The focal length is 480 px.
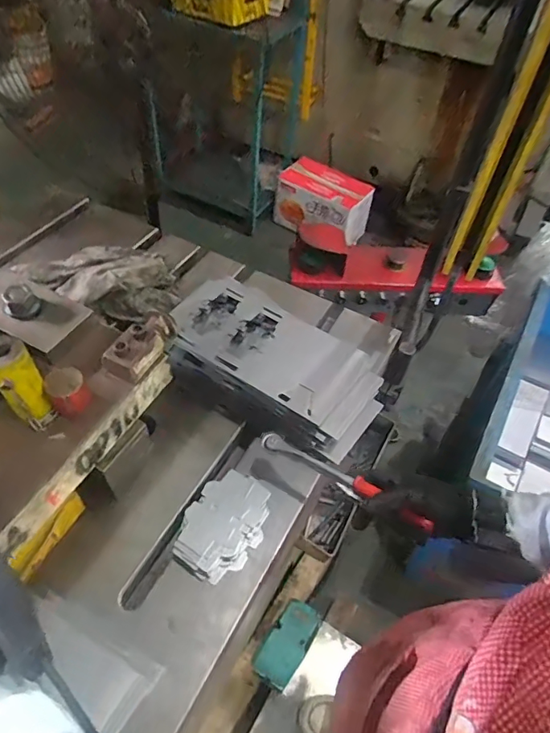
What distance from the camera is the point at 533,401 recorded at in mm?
1473

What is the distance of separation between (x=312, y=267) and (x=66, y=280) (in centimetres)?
66.2

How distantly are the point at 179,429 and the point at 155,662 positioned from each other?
0.29 meters

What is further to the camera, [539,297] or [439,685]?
[539,297]

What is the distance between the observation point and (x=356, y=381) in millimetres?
657

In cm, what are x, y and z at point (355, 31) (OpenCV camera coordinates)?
(36.9, -154.3, 221.7)

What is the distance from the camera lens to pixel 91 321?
0.59m

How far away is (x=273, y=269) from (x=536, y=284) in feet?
4.51

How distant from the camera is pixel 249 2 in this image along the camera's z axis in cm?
218.7

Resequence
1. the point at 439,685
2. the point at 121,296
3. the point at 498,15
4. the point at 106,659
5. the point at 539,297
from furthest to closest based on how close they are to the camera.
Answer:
the point at 498,15 → the point at 539,297 → the point at 121,296 → the point at 106,659 → the point at 439,685

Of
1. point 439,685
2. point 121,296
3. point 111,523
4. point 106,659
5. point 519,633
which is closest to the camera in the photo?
point 519,633

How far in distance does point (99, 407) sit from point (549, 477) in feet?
4.32

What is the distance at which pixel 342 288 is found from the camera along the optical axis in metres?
1.30

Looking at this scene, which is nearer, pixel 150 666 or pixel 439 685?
pixel 439 685

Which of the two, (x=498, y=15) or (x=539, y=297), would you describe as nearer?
(x=539, y=297)

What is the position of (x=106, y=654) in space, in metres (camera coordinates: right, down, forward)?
(-0.160, 0.274, 0.457)

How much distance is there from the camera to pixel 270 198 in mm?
2715

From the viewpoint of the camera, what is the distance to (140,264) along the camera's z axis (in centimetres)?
80.9

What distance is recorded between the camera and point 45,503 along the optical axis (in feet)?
1.59

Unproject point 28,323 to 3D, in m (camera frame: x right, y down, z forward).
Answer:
(-0.297, -0.052, 0.580)

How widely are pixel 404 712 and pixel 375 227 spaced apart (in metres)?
2.59

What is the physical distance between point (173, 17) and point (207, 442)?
241.0 cm

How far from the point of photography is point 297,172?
8.787ft
